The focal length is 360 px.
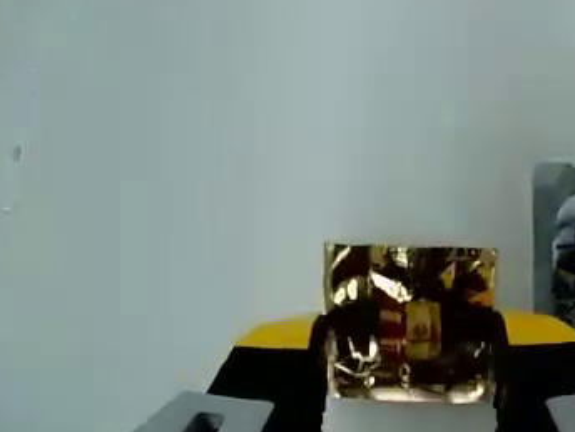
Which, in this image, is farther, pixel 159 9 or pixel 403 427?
pixel 159 9

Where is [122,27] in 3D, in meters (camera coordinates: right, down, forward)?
(-0.131, -0.124, 0.213)

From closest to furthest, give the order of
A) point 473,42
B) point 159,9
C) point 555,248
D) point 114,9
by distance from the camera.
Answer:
point 555,248
point 473,42
point 159,9
point 114,9

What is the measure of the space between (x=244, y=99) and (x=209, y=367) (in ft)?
0.413

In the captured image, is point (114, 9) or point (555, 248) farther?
point (114, 9)

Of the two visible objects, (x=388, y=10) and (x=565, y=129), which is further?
(x=388, y=10)

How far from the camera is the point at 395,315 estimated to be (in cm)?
11.9

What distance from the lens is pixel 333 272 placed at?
0.129 meters

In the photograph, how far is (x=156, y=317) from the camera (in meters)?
0.167

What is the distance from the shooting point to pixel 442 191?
12.8cm

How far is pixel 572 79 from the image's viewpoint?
112mm

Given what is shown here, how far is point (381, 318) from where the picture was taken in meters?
0.121

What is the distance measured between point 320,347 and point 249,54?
0.141 m

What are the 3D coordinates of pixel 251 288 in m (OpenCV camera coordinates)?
(-0.016, 0.031, 0.150)

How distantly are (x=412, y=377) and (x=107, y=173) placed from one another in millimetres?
186

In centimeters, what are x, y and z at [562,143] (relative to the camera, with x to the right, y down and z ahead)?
(11.2, -2.8, 11.2)

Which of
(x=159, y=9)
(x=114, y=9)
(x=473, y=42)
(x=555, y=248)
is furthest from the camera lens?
(x=114, y=9)

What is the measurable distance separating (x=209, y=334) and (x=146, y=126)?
0.368ft

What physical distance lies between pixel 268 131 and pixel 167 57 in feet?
0.294

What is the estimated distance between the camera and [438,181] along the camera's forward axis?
12.9 cm

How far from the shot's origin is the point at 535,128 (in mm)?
117

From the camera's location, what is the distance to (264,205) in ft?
0.501

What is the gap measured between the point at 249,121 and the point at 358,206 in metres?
0.065
